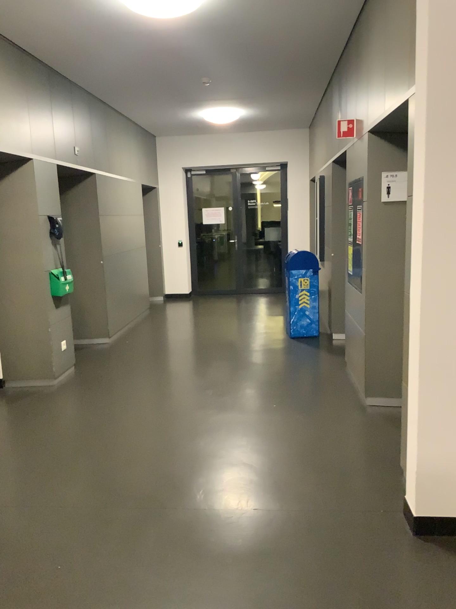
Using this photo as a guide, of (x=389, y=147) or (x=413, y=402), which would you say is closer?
(x=413, y=402)

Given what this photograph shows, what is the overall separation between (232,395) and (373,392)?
115 centimetres

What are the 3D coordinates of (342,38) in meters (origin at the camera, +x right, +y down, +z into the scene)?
(0.96, -2.16, 4.21)

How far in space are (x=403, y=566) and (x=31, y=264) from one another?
12.5 feet

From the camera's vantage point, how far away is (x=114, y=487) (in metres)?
2.89

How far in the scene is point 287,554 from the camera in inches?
89.6

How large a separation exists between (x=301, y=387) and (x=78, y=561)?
2.55 meters

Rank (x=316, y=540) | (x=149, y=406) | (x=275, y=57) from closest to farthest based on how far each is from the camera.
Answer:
1. (x=316, y=540)
2. (x=149, y=406)
3. (x=275, y=57)

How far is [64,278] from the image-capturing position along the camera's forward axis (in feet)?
15.9

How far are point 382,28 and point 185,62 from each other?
7.48 feet

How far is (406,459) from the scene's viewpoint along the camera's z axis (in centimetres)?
239

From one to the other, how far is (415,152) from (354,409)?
7.59 feet

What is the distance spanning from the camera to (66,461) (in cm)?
323

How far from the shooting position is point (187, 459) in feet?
10.5

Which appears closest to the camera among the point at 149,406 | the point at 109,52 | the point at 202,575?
the point at 202,575

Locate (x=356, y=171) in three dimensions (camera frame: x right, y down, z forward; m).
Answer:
(1.07, -1.04, 4.19)

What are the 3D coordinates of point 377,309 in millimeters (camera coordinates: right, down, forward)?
(1161, 88, 3902)

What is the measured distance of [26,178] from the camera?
4.50 m

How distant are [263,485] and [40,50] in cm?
387

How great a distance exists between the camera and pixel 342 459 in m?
3.14

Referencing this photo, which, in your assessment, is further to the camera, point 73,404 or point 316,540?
point 73,404

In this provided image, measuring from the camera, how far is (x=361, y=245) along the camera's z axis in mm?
3869
